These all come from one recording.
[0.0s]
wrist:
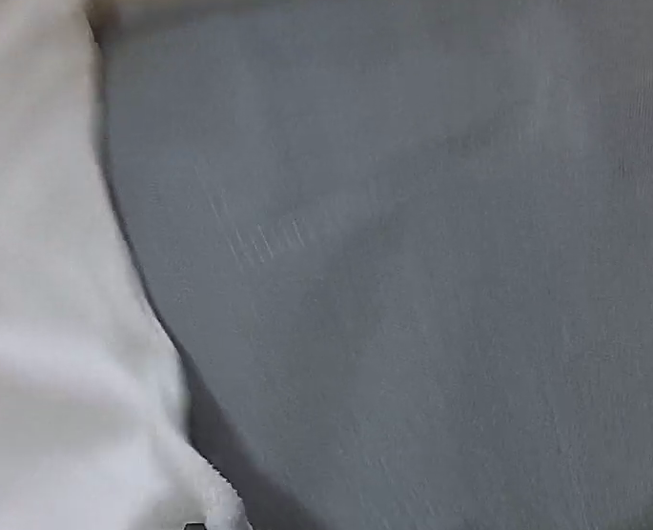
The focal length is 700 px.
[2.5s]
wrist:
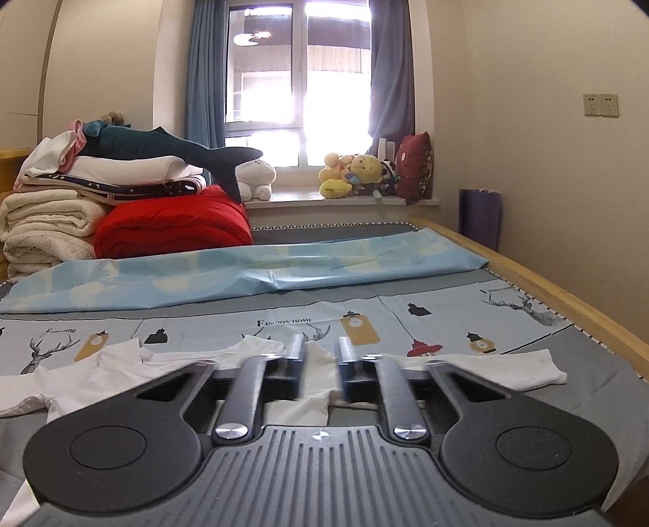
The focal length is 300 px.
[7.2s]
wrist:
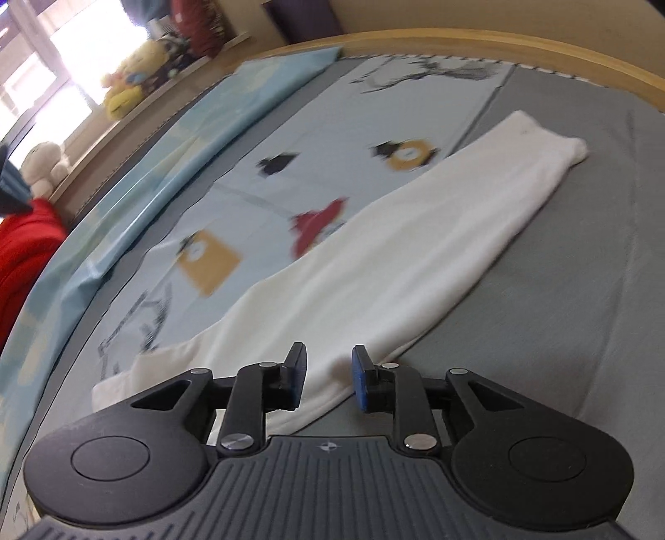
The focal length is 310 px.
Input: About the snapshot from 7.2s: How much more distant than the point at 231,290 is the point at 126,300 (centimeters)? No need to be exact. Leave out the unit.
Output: 9
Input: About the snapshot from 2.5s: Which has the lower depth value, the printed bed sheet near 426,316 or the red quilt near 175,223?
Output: printed bed sheet
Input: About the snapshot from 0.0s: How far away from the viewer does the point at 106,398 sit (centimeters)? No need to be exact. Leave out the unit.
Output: 24
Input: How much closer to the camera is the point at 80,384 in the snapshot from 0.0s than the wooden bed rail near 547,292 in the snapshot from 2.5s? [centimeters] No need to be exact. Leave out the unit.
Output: 44
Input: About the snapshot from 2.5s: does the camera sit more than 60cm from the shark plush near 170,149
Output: yes
